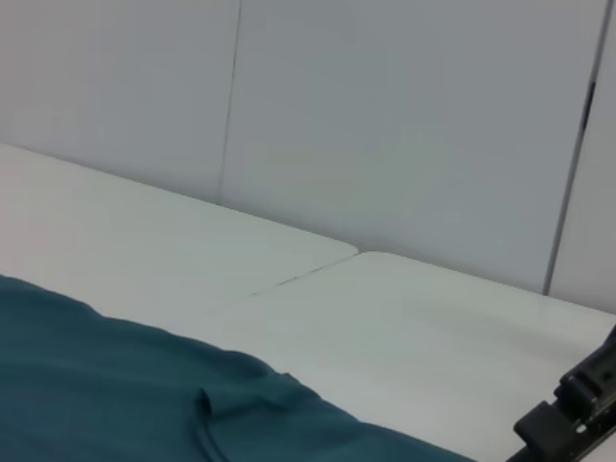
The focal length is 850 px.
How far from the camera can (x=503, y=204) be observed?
2.763 feet

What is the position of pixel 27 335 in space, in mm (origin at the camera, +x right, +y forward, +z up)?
(-183, 551, -69)

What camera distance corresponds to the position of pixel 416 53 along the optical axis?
2.826ft

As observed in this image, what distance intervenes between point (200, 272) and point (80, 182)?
1.080 feet

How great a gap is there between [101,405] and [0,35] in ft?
2.60

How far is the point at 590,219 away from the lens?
2.647 feet

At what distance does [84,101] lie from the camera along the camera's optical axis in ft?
3.52

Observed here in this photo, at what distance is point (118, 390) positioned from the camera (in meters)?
0.50

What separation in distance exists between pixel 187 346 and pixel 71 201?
1.349 feet

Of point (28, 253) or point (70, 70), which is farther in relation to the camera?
point (70, 70)

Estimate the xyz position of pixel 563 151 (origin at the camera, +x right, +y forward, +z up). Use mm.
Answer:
(236, 808, 74)

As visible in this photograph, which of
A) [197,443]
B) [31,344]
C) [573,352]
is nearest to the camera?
[197,443]

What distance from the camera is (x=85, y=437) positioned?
441 mm

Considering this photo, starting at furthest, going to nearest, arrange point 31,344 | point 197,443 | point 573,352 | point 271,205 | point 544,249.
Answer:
point 271,205, point 544,249, point 573,352, point 31,344, point 197,443

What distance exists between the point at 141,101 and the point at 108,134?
0.07 m

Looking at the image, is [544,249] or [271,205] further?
[271,205]

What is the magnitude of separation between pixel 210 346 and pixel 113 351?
0.203 ft

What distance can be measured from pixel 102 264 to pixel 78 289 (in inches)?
2.78

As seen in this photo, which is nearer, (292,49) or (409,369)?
(409,369)

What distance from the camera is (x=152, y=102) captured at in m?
1.03

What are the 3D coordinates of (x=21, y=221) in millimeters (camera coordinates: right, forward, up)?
(-277, 811, 9)

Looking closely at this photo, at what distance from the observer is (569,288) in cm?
82.1

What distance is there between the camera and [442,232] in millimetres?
874
